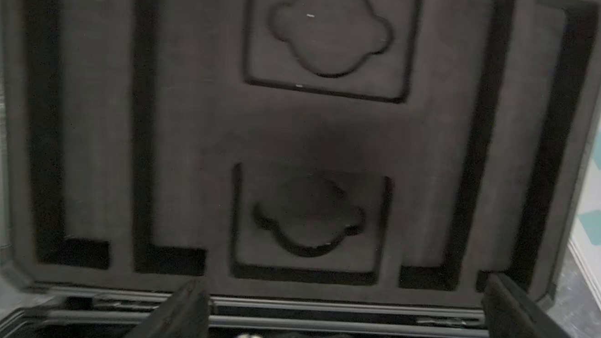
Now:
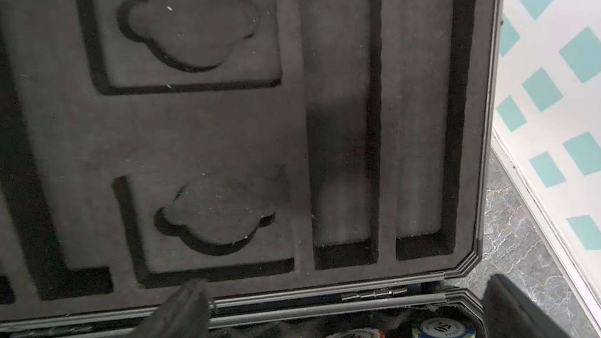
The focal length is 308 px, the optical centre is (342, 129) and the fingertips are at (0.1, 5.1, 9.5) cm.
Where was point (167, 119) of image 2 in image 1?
[296, 116]
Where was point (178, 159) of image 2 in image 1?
[293, 155]
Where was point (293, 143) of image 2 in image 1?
[406, 159]
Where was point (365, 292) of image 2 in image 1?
[439, 319]
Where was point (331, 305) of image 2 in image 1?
[401, 326]
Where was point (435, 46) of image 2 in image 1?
[537, 92]
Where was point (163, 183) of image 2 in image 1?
[272, 176]
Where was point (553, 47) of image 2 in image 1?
out of view
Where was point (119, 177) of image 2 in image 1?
[238, 163]
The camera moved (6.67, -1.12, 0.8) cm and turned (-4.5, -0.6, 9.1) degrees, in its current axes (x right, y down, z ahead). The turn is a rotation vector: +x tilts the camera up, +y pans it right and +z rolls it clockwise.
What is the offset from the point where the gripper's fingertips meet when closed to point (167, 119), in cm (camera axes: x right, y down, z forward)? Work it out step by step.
Match in image 1: (296, 116)
Lens distortion: small
Corrected for the turn = (296, 116) rotated by (4.5, 0.6, -9.1) degrees = (296, 99)
Shift in x = 296 - 167 = 129 px
Pixels from centre = 296 - 342 = -46 px
Depth = (focal length * move right - pixels from centre * move ahead) / shift = (308 * 6.67 - (-46) * 0.8) / 129 = (2054.36 - (-36.8)) / 129 = 2091.16 / 129 = 16.2 cm
Right of the camera = (x - centre x) * depth / focal length = (167 - 342) * 16.2 / 308 = -9.2 cm
Down from the camera = (y - centre y) * depth / focal length = (119 - 129) * 16.2 / 308 = -0.5 cm
Offset = (right, down, depth) - fingertips = (-9.2, -0.5, 16.2) - (0.1, 5.1, 9.5) = (-9.3, -5.6, 6.7) cm
Between the fingers? no
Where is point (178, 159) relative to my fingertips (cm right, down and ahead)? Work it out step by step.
Match in image 1: (293, 155)
Lens distortion: small
Corrected for the turn = (293, 155) rotated by (4.5, 0.6, -9.1) degrees = (299, 138)
Shift in x = 299 - 178 = 121 px
Pixels from centre = 299 - 342 = -43 px
Depth = (focal length * move right - pixels from centre * move ahead) / shift = (308 * 6.67 - (-43) * 0.8) / 121 = (2054.36 - (-34.4)) / 121 = 2088.76 / 121 = 17.3 cm
Right of the camera = (x - centre x) * depth / focal length = (178 - 342) * 17.3 / 308 = -9.2 cm
Down from the camera = (y - centre y) * depth / focal length = (159 - 129) * 17.3 / 308 = 1.7 cm
Offset = (right, down, depth) - fingertips = (-9.2, 1.7, 17.3) - (0.1, 5.1, 9.5) = (-9.3, -3.4, 7.8) cm
Between the fingers? no
